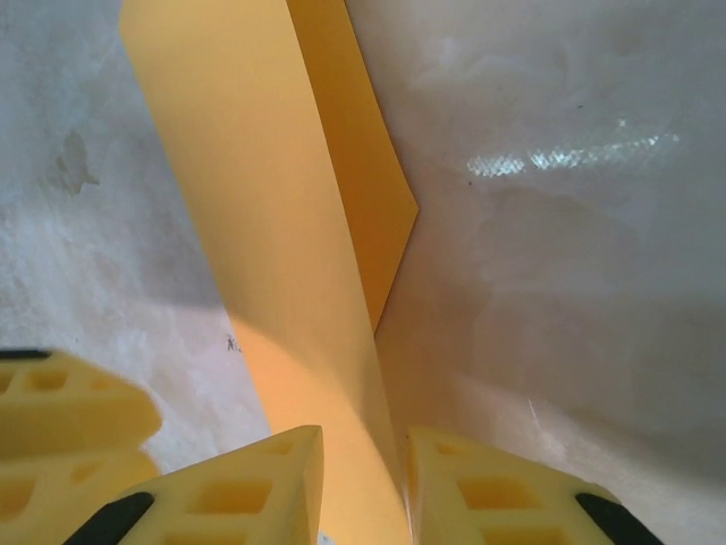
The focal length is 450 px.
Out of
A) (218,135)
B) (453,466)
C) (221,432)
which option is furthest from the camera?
(221,432)

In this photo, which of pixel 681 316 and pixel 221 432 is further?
pixel 221 432

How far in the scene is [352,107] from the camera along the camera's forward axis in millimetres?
102

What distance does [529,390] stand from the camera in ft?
0.321

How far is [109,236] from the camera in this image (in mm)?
205

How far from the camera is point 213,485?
6.9 cm

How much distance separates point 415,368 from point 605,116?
2.79 inches

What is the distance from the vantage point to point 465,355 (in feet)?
0.346

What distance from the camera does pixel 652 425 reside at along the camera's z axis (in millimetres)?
84

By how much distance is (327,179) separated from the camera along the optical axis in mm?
111

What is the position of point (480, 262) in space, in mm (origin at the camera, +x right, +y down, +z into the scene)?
(25, -3, 97)

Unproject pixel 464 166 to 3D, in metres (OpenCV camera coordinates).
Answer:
(0.021, -0.023, 0.093)

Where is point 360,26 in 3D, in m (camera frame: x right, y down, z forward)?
(-0.001, -0.055, 0.098)

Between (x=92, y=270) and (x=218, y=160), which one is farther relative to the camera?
(x=92, y=270)

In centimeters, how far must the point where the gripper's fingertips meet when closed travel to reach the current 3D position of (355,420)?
4.1

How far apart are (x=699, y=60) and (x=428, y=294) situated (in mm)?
65

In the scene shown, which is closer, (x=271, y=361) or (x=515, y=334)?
(x=515, y=334)

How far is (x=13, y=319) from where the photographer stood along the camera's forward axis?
1.174 feet

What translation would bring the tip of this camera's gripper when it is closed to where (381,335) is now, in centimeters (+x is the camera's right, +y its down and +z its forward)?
(0.4, -2.0, 2.6)

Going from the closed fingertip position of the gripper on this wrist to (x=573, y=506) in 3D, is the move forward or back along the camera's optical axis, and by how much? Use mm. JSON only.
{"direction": "back", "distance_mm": 34}

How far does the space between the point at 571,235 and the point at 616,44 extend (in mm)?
32

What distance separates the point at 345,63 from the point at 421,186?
33 mm

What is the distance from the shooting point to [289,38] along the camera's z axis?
105 mm

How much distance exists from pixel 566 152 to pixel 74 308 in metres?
0.278

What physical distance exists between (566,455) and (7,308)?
42.6 centimetres

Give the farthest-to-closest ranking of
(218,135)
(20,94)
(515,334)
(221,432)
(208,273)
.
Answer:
(20,94)
(221,432)
(208,273)
(218,135)
(515,334)

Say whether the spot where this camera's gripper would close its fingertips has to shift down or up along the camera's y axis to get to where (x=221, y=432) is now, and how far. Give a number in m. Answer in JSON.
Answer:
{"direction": "down", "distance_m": 0.032}
